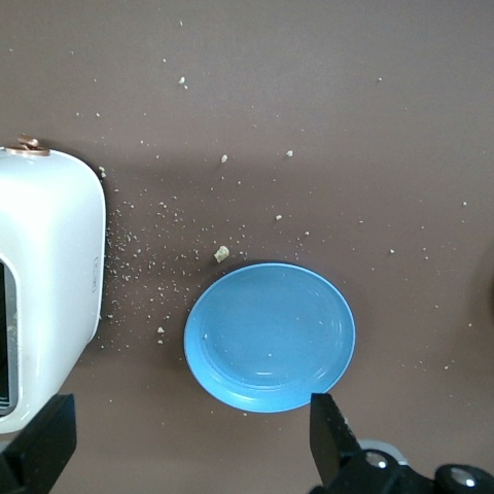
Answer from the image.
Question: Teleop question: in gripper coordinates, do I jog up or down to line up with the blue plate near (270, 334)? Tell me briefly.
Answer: You'd move down.

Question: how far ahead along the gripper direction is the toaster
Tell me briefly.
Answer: About 11.7 cm along the axis.

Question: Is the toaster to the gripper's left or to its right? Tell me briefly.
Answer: Left, that's it.

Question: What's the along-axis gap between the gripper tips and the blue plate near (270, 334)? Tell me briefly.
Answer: Looks like 31.2 cm.

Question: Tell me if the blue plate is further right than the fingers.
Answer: Yes

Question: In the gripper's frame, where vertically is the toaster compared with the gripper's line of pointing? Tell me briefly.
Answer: Jog 7.4 cm up.

